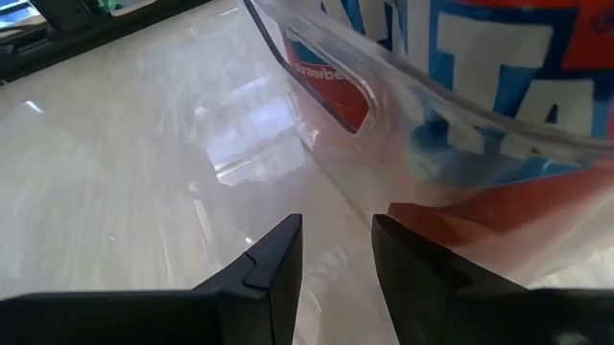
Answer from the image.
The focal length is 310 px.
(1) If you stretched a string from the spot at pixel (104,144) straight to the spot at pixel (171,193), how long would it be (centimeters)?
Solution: approximately 8.7 cm
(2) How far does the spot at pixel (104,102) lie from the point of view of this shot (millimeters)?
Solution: approximately 264 mm
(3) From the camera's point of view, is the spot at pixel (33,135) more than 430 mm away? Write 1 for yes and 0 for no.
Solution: 0
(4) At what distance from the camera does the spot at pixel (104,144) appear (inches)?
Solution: approximately 9.0 in
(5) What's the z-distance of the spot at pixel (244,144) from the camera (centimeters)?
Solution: approximately 20.3 cm
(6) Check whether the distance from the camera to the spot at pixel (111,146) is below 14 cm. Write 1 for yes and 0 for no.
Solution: 0
